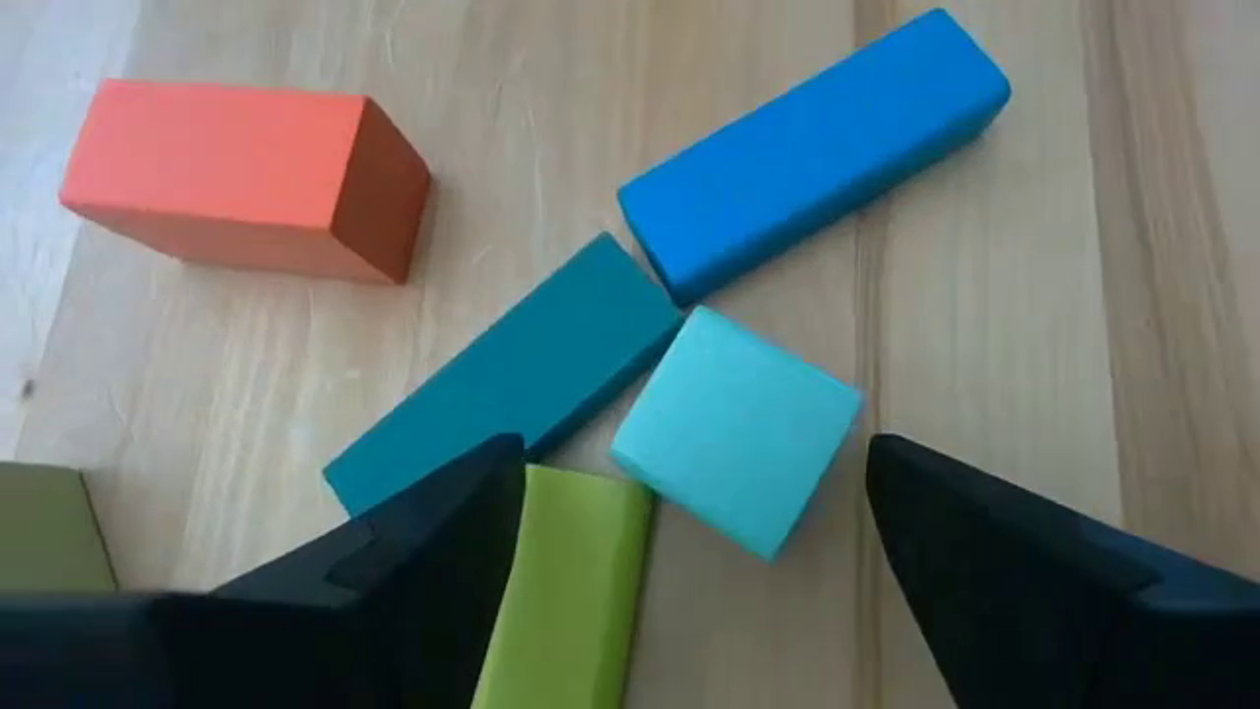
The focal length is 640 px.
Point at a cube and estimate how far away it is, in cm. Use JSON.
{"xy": [735, 428], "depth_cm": 9.9}
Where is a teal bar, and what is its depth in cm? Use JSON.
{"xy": [508, 402], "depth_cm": 12.1}
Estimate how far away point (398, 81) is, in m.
0.16
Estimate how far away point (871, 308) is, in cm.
13.1
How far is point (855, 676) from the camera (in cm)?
11.6
